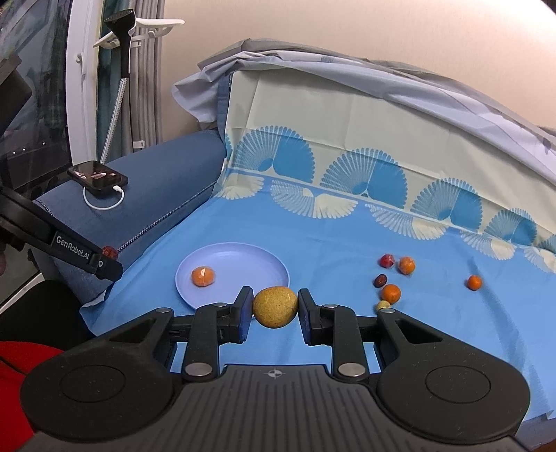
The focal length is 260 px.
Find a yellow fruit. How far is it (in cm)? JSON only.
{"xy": [275, 306], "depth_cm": 12.2}
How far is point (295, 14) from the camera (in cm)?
71.5
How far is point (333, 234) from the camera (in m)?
0.626
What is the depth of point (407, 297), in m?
0.446
